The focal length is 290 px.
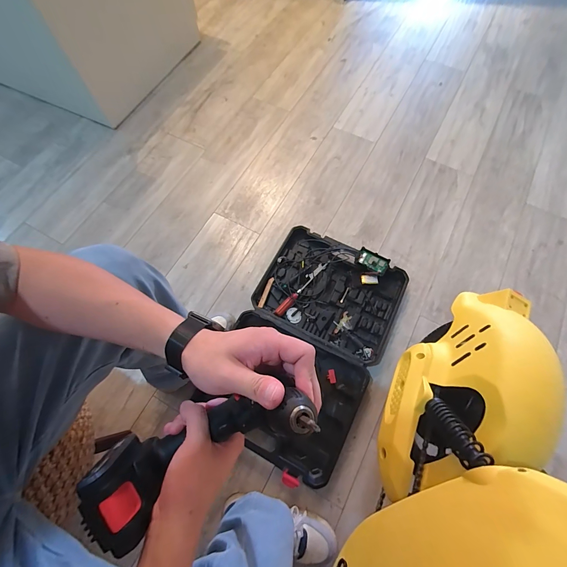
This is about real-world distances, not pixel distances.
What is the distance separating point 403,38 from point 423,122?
1.682 ft

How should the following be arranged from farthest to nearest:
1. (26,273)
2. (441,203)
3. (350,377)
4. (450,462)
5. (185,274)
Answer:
(441,203) > (185,274) > (350,377) > (450,462) > (26,273)

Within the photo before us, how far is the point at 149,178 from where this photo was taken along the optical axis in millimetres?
1083

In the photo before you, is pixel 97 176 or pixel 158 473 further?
pixel 97 176

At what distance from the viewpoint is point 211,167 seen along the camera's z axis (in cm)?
110.5

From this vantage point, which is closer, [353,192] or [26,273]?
[26,273]

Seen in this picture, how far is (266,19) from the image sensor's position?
1.384 metres

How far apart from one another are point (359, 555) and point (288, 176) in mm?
1075

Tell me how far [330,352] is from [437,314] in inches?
14.73

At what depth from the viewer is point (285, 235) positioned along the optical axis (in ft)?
3.312

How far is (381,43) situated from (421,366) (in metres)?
1.494

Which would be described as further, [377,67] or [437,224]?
[377,67]

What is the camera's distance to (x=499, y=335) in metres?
0.530

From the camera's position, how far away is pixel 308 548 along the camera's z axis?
0.662 m

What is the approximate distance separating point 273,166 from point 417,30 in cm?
107.3

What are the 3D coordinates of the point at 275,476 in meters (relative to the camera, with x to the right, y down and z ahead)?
(-0.022, 0.513, 0.759)

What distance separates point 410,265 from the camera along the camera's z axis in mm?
971

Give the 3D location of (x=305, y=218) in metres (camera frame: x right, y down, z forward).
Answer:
(0.080, -0.236, 1.034)

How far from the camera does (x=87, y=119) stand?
1172 millimetres

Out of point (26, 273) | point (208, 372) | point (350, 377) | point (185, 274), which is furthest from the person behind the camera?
point (185, 274)

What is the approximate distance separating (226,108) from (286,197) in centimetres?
51.0

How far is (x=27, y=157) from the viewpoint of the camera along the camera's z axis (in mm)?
1105

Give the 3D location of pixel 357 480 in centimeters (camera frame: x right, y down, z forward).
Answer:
(19.4, 51.7, 74.9)
